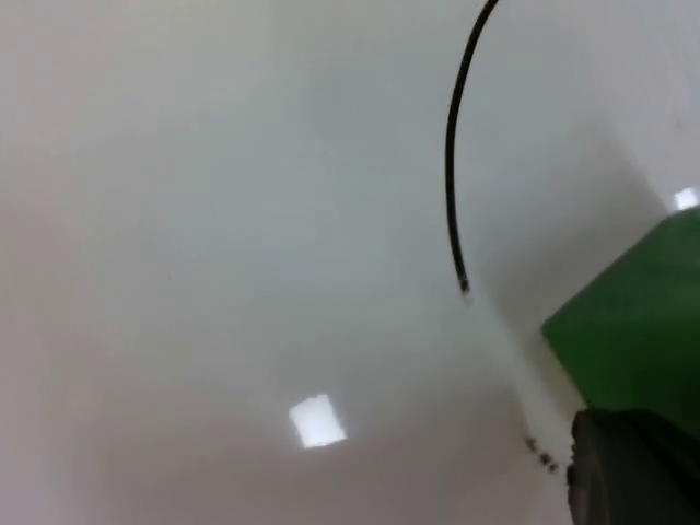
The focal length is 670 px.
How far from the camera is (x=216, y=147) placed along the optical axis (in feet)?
0.435

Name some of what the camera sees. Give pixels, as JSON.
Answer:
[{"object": "green cube", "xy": [640, 327]}]

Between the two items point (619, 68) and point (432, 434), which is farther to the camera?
point (619, 68)

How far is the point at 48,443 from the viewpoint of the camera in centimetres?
11.6

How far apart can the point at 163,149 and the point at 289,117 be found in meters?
0.026

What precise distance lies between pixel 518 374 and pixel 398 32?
0.080m

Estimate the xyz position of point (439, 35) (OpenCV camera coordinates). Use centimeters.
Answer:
(1.9, -5.4, 15.3)

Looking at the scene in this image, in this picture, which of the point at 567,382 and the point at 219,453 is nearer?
the point at 219,453

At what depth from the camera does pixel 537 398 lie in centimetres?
14.7

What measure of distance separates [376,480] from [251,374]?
1.29 inches

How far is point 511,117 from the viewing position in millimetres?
156

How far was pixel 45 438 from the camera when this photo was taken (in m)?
0.116

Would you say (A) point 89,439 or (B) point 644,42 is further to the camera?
(B) point 644,42

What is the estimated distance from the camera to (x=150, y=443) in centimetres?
12.1

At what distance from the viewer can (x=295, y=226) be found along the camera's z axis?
0.445 ft

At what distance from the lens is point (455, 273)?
14.5 centimetres

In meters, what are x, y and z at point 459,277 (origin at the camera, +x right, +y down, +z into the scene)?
(0.023, 0.001, 0.145)

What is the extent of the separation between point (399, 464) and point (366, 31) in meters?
0.092
